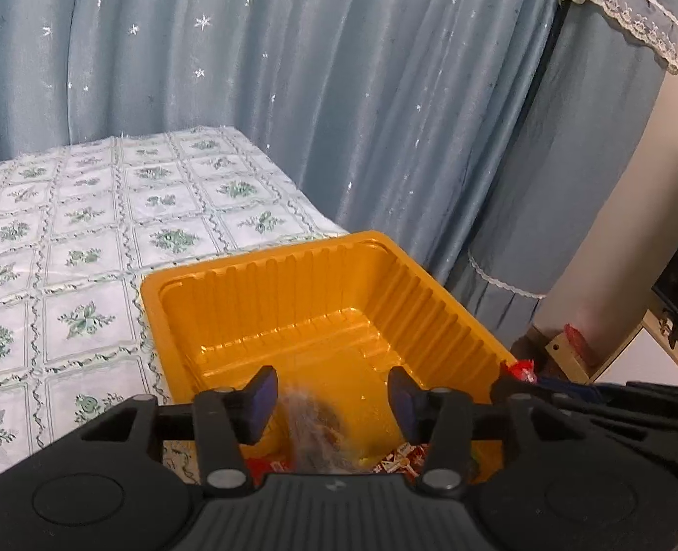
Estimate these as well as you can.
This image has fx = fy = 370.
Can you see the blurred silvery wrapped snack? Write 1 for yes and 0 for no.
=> 1
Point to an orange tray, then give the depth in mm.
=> (325, 287), 315 mm
